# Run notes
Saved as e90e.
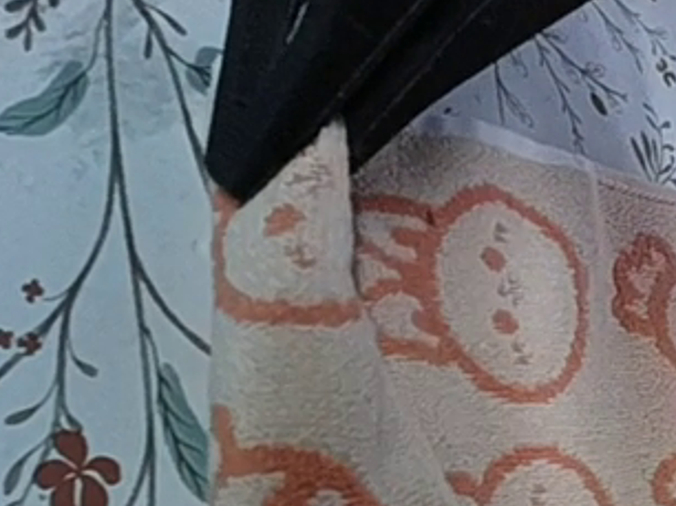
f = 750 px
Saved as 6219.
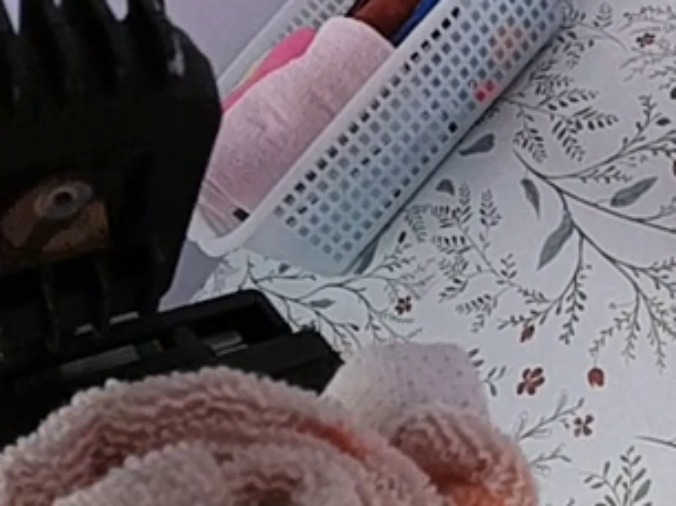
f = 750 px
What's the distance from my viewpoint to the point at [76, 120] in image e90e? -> approx. 14.1 cm
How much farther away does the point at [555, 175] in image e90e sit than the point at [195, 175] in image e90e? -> approx. 3.9 cm
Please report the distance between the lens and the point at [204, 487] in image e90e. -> approx. 12.9 cm
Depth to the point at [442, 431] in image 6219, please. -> approx. 8.2 cm
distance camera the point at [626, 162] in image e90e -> approx. 22.7 cm
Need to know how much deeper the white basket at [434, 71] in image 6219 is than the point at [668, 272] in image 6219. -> approx. 13.3 cm
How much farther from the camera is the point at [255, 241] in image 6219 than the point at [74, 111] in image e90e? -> 34.9 cm
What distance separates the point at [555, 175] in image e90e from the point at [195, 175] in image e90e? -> approx. 9.4 cm
